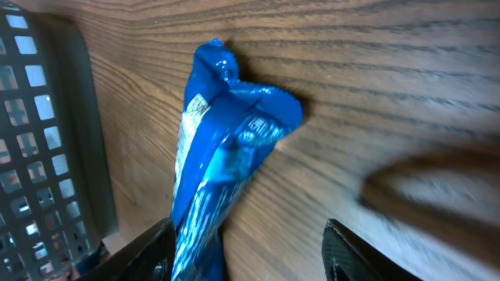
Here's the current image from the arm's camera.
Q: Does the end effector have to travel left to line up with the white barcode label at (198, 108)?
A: Yes.
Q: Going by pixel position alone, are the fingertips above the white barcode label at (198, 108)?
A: No.
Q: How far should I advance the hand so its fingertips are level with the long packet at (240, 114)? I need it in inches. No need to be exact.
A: 1in ahead.
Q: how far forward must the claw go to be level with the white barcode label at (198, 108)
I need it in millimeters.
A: About 35mm.
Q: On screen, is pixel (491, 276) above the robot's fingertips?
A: No.
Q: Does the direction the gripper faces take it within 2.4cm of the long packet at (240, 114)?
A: No.
